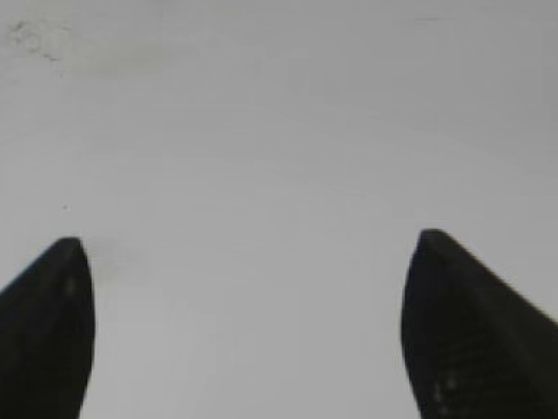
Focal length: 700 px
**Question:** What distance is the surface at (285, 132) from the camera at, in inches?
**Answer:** That's 16.6 inches.

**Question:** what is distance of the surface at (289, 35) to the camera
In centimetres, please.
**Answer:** The surface at (289, 35) sits about 46.5 centimetres away.

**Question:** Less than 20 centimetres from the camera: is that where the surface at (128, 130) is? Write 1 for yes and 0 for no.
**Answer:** 0

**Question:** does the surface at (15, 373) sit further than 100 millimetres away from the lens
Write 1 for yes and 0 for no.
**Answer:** 0

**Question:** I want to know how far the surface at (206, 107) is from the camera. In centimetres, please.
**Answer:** Looks like 43.2 centimetres.

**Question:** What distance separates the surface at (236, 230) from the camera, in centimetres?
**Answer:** It's 38.6 centimetres away.

